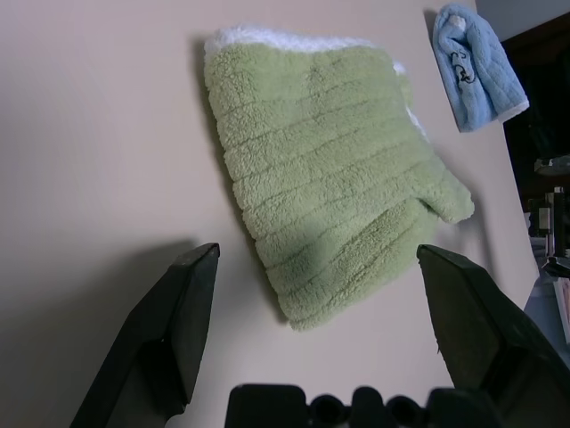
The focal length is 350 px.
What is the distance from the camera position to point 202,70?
142 mm

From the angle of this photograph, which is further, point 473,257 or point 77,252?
point 473,257

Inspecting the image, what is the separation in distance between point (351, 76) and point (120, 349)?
0.16 meters

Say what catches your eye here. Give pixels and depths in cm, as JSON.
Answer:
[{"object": "towel", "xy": [330, 178], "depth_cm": 15.6}]

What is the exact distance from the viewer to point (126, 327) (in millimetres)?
75

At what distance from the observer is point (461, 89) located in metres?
0.43

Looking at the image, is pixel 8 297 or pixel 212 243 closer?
pixel 8 297

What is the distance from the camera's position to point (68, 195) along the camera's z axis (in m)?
0.10

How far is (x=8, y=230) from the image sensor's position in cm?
8.7

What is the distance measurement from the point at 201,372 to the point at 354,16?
0.857ft

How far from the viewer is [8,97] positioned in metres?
0.09

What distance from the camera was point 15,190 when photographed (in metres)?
0.09

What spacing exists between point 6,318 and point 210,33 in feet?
0.41

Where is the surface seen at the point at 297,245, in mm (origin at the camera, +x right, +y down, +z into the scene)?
(5, 11, 149)

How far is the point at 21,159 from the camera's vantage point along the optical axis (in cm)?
9.2

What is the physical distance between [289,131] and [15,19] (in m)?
0.10

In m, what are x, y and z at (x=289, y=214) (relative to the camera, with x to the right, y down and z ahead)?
(0.002, -0.002, 0.146)
